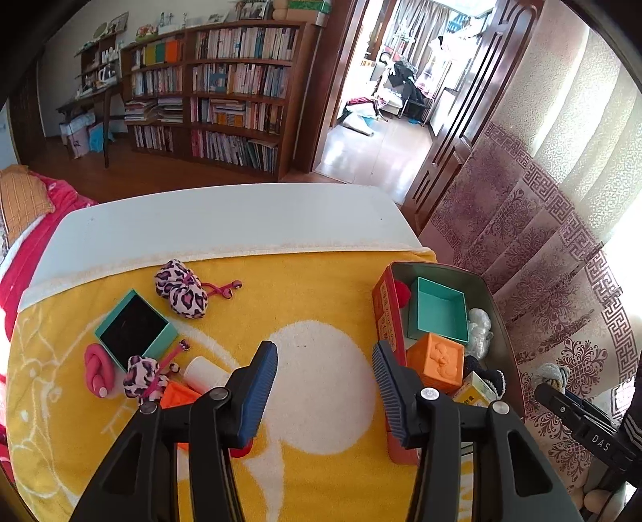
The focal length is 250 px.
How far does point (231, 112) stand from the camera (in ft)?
4.104

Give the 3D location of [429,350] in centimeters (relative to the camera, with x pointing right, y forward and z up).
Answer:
(11.2, 23.9, -7.2)

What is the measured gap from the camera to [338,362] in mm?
273

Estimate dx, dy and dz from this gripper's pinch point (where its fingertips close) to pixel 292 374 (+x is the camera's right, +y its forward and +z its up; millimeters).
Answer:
(-35, 125, -66)

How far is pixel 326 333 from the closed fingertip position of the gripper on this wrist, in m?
0.164

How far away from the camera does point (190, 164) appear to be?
5.054 ft

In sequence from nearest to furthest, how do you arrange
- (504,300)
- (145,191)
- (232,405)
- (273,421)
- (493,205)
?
(232,405)
(273,421)
(504,300)
(493,205)
(145,191)

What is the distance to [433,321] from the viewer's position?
0.324 m

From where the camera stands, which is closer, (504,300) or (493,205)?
(504,300)

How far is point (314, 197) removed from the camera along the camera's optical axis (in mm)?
462

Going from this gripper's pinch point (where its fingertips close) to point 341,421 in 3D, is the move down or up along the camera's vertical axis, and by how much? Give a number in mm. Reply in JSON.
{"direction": "down", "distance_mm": 113}

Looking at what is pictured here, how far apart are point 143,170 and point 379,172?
203.5 centimetres

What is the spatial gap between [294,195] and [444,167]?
1.011 metres

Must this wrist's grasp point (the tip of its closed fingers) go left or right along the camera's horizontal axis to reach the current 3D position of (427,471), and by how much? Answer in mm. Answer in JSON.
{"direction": "right", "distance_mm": 25}

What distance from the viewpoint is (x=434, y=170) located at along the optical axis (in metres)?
1.182

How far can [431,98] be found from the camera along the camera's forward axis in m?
3.035

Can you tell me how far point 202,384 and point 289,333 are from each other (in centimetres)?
11.9

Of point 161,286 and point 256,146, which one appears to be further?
point 256,146

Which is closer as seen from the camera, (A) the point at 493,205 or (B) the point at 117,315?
(B) the point at 117,315

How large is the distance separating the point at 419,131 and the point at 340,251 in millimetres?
4135

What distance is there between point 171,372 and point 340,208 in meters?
0.388

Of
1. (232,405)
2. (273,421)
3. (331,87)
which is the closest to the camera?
(232,405)

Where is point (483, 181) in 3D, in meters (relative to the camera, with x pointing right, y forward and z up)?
(0.498, 0.610, 0.315)

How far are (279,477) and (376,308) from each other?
0.234 meters

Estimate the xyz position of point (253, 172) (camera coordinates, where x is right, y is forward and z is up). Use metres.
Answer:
(-0.509, 1.586, 0.783)

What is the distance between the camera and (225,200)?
40.9cm

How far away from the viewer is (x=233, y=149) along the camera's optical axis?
147.2 centimetres
